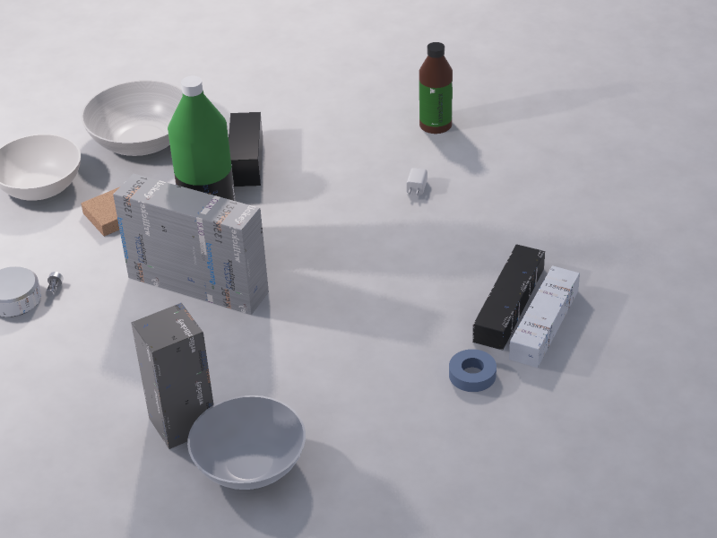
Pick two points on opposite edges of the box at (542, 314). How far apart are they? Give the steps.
Actual size ~ 5.2 cm
Edges: (528, 307), (560, 324)
Size in the image = sqrt((560 - 528)**2 + (324 - 307)**2) = 36 px
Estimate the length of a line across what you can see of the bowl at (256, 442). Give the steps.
Actual size ~ 15.5 cm
Edges: (187, 442), (304, 442)
Size in the image = 304 - 187 = 117 px
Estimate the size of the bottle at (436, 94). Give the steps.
Actual size ~ 16.4 cm
Edges: (436, 42), (436, 133)
Size in the image = 133 - 42 = 91 px
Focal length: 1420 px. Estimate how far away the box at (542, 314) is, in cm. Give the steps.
Depth = focal length * actual size / size in the image = 1420 * 5.2 / 36 = 205.1 cm
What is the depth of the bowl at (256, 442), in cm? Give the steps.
Depth = focal length * actual size / size in the image = 1420 * 15.5 / 117 = 188.1 cm
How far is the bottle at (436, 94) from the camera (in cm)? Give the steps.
Depth = focal length * actual size / size in the image = 1420 * 16.4 / 91 = 255.9 cm
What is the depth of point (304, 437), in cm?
187.9
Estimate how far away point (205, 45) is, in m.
2.726
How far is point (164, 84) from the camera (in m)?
2.517
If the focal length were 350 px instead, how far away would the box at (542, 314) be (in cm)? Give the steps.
Depth = focal length * actual size / size in the image = 350 * 5.2 / 36 = 50.6 cm
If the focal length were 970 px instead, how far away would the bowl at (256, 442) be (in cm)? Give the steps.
Depth = focal length * actual size / size in the image = 970 * 15.5 / 117 = 128.5 cm
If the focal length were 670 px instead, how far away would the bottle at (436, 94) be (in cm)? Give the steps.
Depth = focal length * actual size / size in the image = 670 * 16.4 / 91 = 120.7 cm
